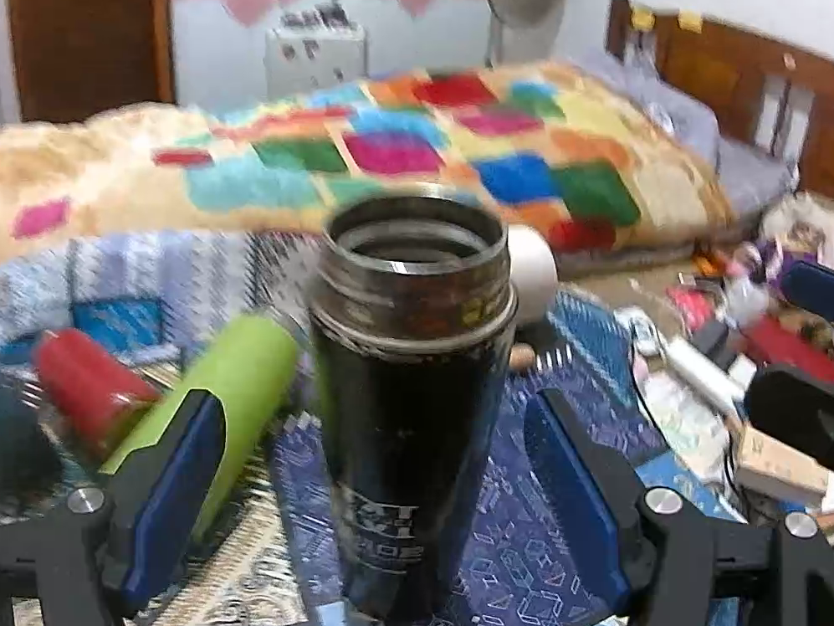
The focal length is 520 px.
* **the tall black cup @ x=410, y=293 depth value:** 12.6 centimetres
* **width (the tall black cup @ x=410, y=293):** 5.4 centimetres
